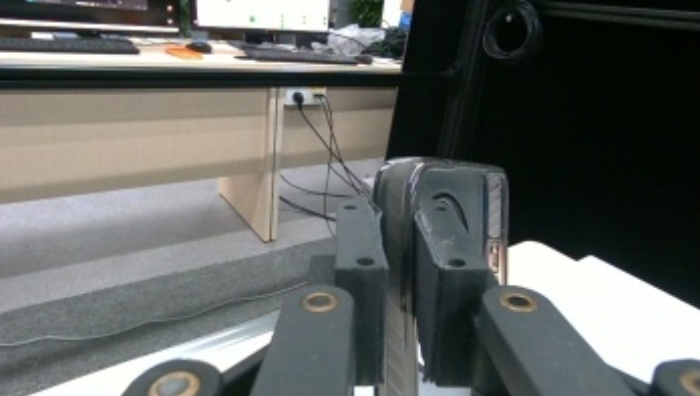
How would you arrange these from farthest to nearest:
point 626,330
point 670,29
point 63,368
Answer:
point 63,368 > point 670,29 > point 626,330

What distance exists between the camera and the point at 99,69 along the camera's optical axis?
885mm

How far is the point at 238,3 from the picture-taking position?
1.74 meters

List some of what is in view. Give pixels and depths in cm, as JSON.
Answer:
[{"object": "phone", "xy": [395, 364], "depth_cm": 9.7}]

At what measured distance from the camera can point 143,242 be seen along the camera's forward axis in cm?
180.1

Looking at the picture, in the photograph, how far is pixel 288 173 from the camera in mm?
2449

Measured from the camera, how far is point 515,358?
2.33 inches

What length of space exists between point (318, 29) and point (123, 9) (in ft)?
2.53

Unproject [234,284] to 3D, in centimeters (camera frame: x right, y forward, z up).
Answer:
(-42.5, 161.2, -31.9)

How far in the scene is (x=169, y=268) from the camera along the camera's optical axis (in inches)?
65.23

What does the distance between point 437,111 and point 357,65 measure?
1.074ft

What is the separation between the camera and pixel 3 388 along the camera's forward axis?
1.12 metres

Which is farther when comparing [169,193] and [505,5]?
[169,193]

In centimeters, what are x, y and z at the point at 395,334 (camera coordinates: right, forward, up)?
(1.0, 10.0, -3.2)

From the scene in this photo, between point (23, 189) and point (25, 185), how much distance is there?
0.01 meters

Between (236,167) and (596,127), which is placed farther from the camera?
(236,167)

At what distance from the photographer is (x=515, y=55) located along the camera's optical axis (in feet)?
4.15

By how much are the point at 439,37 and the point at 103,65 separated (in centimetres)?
95.2
